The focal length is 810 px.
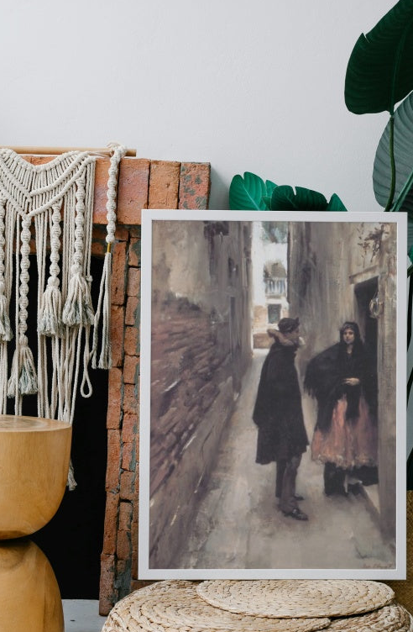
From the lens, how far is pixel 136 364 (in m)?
2.21

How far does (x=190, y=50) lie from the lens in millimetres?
2410

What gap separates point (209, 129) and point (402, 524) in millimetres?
1230

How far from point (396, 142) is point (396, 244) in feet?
1.11

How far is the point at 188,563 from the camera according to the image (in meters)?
1.98

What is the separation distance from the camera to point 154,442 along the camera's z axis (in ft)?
6.51

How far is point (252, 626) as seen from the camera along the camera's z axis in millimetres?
1635

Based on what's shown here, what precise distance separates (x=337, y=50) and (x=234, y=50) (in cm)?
30

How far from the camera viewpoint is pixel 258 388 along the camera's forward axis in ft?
6.56

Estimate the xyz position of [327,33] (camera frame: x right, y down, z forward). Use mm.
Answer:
(359, -838, 2425)

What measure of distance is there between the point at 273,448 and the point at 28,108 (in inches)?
48.4

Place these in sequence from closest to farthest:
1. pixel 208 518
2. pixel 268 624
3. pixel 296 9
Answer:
pixel 268 624 < pixel 208 518 < pixel 296 9

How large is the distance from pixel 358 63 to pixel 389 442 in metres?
0.93

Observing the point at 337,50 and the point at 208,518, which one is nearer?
the point at 208,518

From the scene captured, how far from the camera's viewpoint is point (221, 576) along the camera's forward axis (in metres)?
1.97

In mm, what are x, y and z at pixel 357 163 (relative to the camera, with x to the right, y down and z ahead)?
(449, -455, 2445)

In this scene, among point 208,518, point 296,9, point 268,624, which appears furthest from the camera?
point 296,9

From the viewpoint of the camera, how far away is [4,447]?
69.5 inches

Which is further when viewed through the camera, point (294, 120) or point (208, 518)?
point (294, 120)

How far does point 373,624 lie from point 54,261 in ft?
3.85

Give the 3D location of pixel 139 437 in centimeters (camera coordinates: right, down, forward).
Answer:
(-17, 30, 203)

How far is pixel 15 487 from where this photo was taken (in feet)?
5.84

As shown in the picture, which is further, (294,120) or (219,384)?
(294,120)
